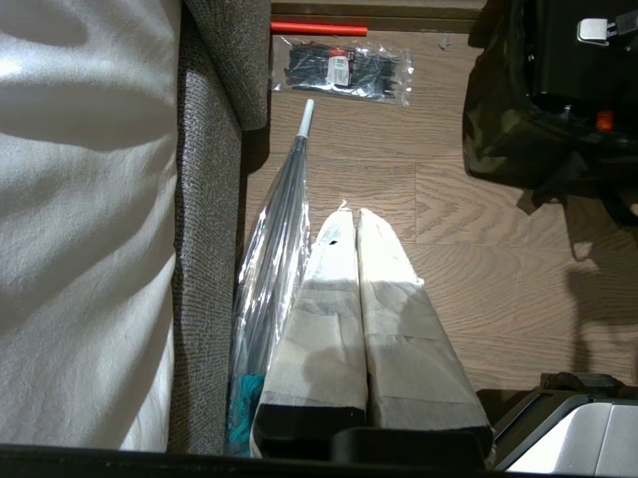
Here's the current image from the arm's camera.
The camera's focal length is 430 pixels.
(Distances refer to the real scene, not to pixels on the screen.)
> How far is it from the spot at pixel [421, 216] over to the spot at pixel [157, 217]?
Roughly 47.8 centimetres.
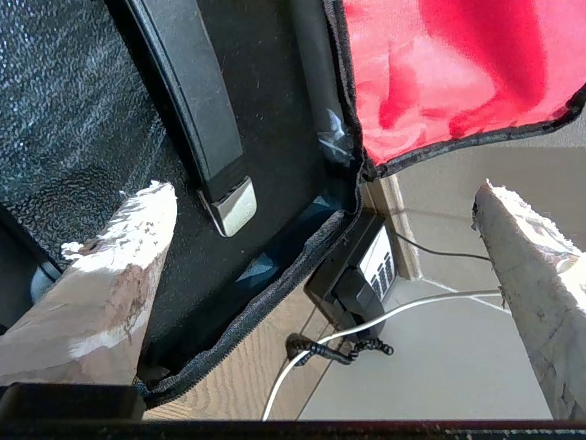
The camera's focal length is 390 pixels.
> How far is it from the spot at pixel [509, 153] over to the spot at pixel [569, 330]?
Roughly 36.4 centimetres.
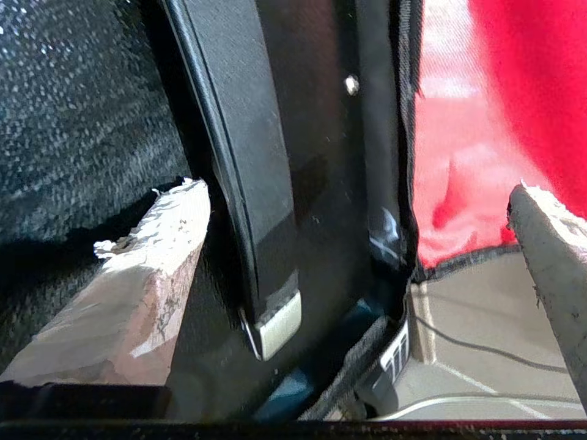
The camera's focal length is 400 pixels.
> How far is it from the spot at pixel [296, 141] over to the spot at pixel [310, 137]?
Roughly 0.9 centimetres.
